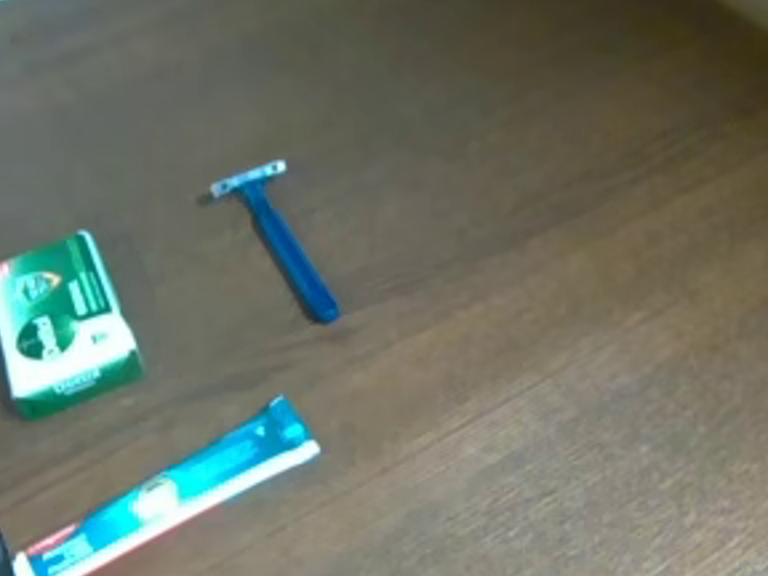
- Which sits in front relative to the camera, the blue razor at <244, 182> or the toothpaste tube at <268, 446>?
- The toothpaste tube.
- If I'm looking through this camera, how far away is the green packet?
- 40.3cm.
- Does the green packet fit in 7.1cm of space side to side?
- Yes.
